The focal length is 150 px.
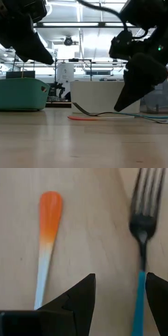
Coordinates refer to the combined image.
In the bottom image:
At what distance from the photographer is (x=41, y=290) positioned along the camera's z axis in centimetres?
12.5

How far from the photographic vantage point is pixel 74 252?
0.438 ft

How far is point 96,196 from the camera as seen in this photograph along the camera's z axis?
147mm

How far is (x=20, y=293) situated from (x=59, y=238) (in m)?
0.054

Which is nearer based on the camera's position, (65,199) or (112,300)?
(112,300)

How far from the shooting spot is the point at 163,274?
0.392 feet

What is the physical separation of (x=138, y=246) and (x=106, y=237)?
2.9 centimetres

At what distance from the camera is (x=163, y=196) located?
14.0 centimetres

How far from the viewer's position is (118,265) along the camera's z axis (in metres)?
0.126

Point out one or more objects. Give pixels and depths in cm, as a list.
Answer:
- blue handle (139, 301): 11.4 cm

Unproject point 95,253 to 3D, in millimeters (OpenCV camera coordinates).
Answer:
(10, 2, 131)

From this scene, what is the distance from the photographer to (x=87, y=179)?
0.154 m

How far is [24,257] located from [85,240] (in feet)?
0.175

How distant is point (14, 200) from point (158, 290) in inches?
5.83

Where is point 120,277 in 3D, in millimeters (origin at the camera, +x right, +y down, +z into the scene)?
(31, 21, 123)

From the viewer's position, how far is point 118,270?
0.125 m

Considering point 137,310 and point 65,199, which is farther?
point 65,199

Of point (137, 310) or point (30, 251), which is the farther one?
point (30, 251)
